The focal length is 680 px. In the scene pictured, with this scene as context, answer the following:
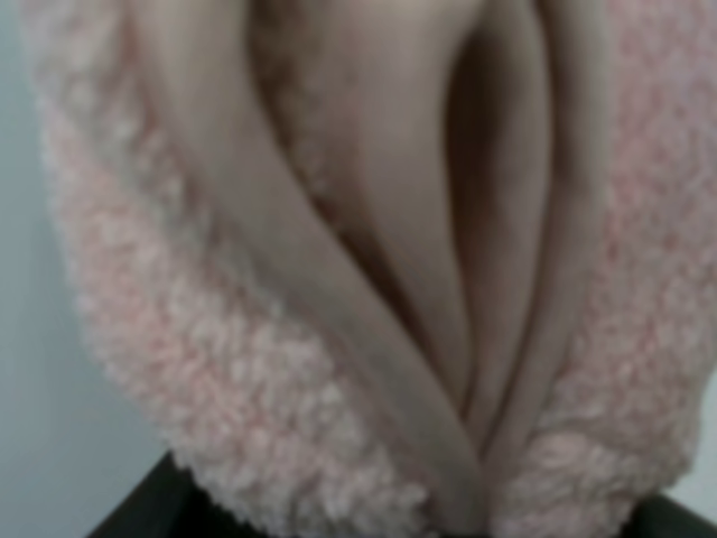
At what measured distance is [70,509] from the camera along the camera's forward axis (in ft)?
1.188
